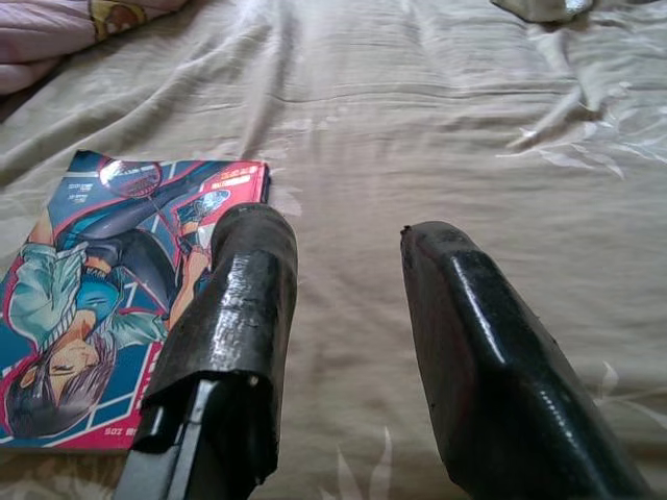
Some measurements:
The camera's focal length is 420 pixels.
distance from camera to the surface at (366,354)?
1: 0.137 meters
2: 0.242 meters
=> 2: 0.242 meters
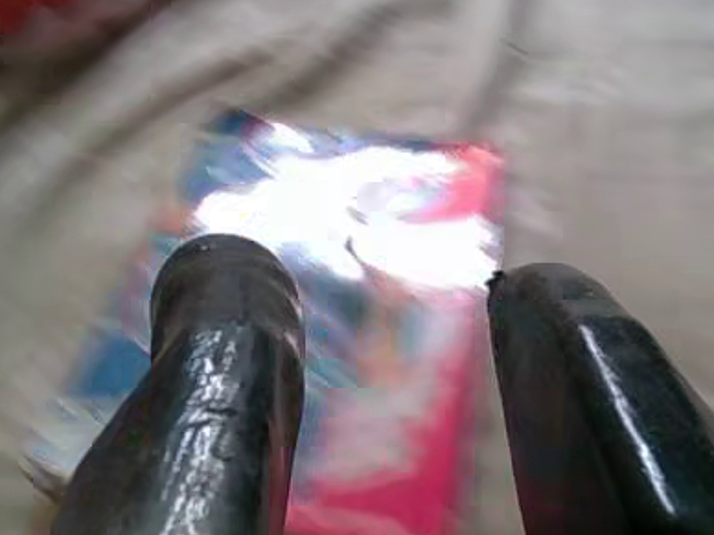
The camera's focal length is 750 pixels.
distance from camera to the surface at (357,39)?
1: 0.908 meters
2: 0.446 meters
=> 2: 0.446 meters
